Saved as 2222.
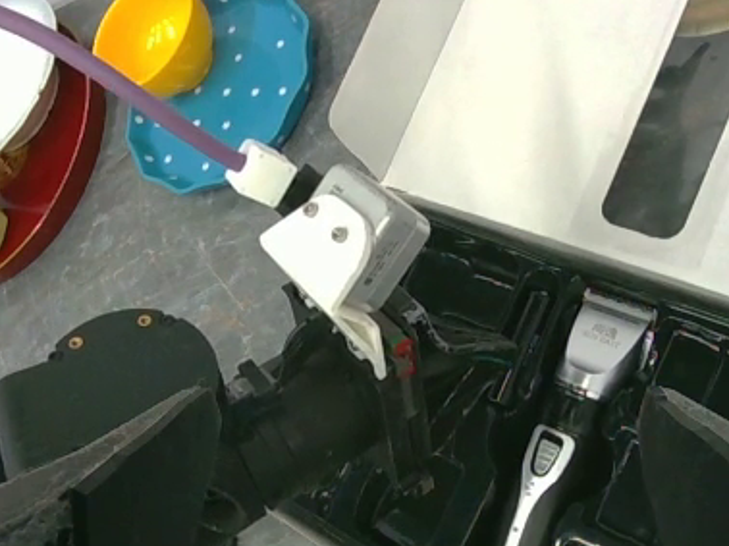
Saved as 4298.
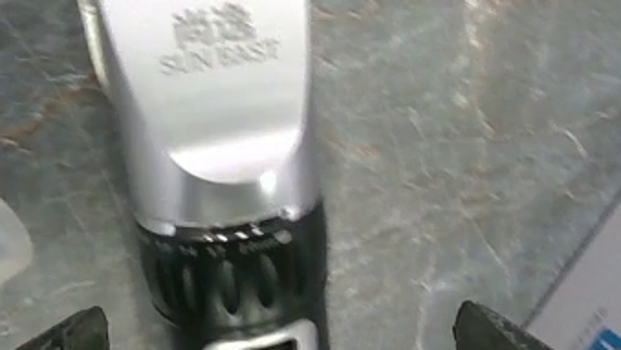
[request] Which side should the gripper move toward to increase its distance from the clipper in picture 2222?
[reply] Left.
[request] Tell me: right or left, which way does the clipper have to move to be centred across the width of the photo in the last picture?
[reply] Right.
